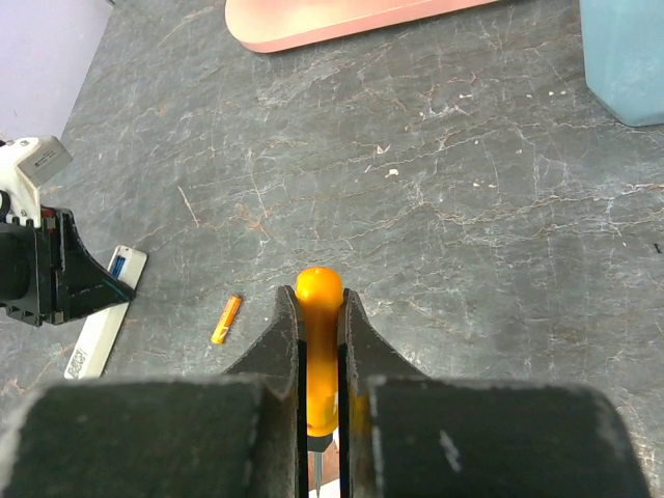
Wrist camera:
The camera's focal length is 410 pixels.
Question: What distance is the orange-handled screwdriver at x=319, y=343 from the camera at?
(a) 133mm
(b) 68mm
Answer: (a) 133mm

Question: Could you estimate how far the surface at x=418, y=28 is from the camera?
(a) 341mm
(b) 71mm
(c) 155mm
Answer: (a) 341mm

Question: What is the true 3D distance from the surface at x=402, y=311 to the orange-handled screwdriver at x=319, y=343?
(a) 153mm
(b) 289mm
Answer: (a) 153mm

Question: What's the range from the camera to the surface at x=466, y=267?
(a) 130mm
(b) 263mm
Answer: (b) 263mm

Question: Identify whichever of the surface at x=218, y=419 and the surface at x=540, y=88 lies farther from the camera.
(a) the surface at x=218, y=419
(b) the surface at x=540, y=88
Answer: (b) the surface at x=540, y=88

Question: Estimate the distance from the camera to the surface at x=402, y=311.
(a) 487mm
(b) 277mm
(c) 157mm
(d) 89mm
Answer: (b) 277mm

